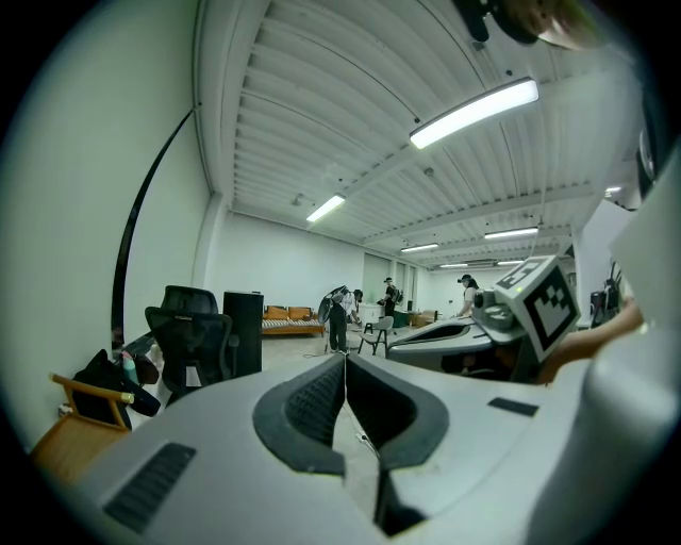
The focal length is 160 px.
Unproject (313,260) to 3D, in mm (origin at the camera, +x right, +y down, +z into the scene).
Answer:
(-773, -408, 4326)

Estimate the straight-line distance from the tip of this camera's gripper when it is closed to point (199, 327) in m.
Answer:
1.064

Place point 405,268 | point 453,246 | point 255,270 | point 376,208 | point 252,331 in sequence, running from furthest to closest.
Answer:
point 405,268
point 453,246
point 255,270
point 376,208
point 252,331

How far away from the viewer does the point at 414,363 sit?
13.8cm

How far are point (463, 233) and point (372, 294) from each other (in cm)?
320.8

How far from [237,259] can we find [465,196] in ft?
15.564

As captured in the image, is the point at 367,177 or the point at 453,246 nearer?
the point at 367,177

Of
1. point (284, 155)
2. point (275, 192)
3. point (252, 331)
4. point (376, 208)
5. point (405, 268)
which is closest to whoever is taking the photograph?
point (252, 331)

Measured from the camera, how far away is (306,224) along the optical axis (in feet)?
13.335

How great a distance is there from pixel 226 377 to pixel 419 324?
19.178ft

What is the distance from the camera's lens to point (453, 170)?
1.755m

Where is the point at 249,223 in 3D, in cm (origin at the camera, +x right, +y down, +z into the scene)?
(-221.0, -125.5, 345.3)

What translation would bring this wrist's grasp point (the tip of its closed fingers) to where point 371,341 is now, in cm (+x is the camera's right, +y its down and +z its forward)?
(47.6, 100.8, 234.4)

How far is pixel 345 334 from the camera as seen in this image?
2801 mm

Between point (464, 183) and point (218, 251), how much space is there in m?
4.842

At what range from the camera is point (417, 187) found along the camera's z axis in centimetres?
229.6

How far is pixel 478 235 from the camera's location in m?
3.546

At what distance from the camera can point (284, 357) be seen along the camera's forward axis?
2440mm

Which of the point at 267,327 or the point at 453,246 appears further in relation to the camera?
the point at 453,246

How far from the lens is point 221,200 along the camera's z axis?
7.595 feet

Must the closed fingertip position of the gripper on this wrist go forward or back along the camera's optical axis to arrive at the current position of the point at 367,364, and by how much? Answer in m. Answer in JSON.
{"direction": "back", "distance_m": 0.023}

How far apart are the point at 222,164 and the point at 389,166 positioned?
7.457 feet

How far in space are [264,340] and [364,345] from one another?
216.5 centimetres

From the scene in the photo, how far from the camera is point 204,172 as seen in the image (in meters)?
1.610

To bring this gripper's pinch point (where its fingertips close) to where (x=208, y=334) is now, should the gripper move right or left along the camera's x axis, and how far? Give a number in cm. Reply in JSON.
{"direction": "left", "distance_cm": 81.6}

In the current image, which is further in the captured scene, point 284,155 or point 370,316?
point 370,316

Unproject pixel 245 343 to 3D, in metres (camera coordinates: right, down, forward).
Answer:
(-1.003, 0.709, 1.456)
